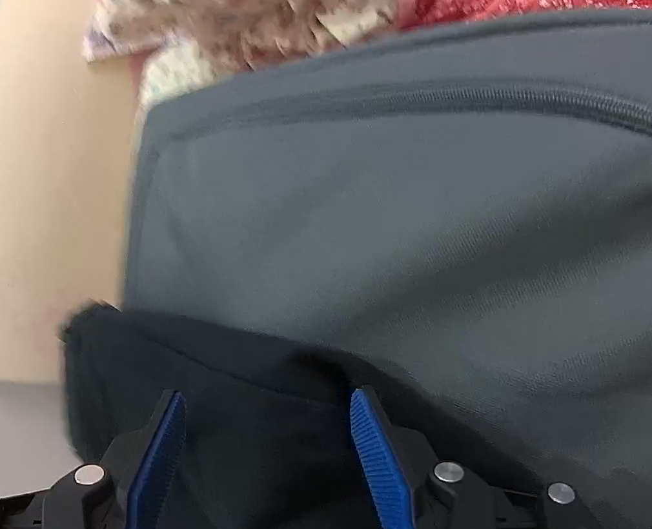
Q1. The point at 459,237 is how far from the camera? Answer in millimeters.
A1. 137 millimeters.

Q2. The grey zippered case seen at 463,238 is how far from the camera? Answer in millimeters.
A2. 136 millimeters.

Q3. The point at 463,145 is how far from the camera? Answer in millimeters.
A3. 140 millimeters.

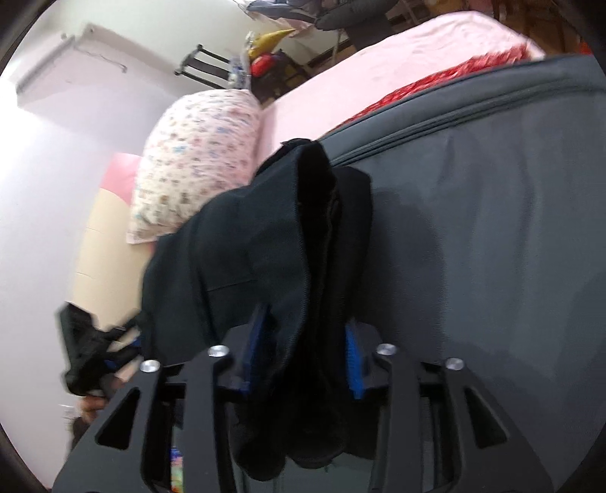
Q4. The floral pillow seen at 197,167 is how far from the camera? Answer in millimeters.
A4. 662 millimeters.

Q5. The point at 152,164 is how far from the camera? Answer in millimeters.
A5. 698 millimeters.

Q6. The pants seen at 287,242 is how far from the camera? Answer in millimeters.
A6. 112 millimeters.

